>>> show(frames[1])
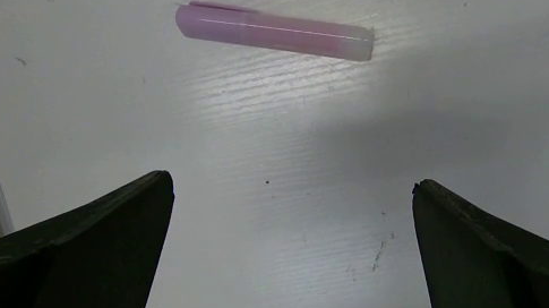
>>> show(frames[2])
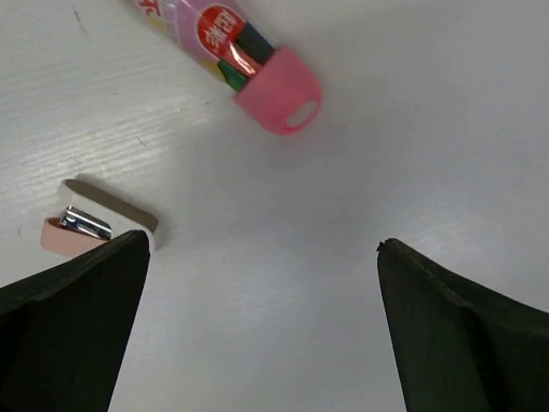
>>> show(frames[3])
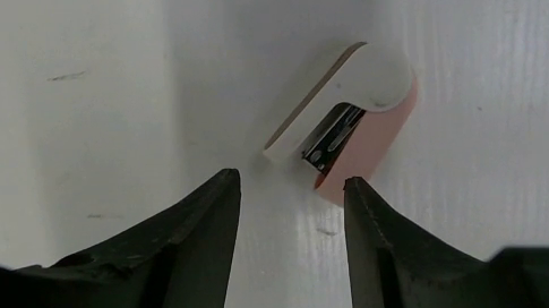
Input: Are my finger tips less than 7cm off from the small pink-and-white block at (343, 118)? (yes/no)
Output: Yes.
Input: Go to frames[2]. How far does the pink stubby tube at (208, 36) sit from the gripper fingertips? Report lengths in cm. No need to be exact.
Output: Around 12cm.
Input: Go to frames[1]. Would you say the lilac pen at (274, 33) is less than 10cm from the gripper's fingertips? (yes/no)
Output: No.
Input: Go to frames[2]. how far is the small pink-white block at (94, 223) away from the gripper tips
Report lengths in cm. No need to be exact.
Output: Around 14cm.
